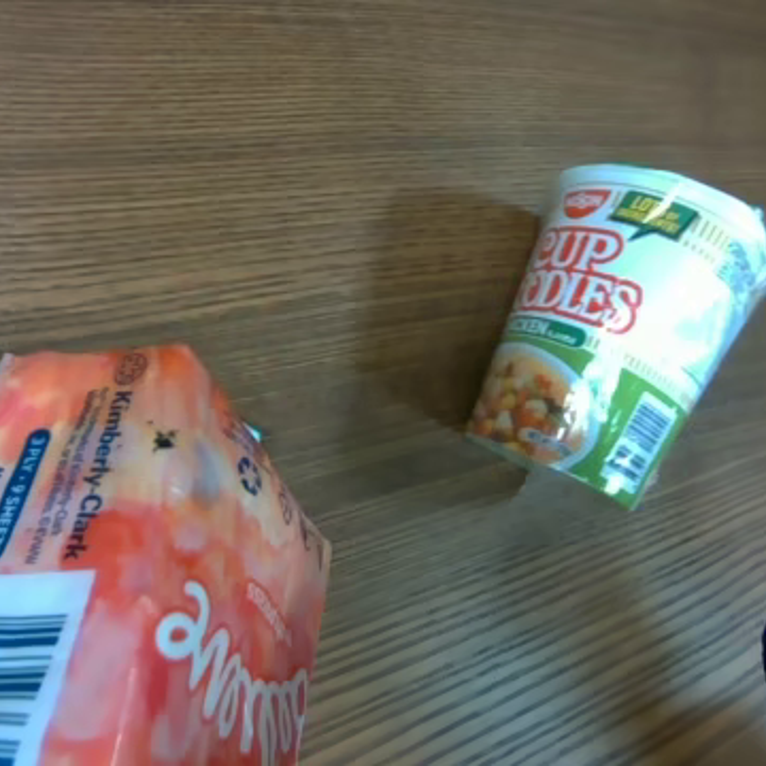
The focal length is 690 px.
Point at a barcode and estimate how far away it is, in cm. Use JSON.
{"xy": [628, 464], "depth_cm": 23.6}
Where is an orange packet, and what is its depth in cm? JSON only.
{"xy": [98, 635], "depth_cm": 6.0}
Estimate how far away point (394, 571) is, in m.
0.272
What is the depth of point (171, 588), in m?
0.066
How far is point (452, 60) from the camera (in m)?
0.284
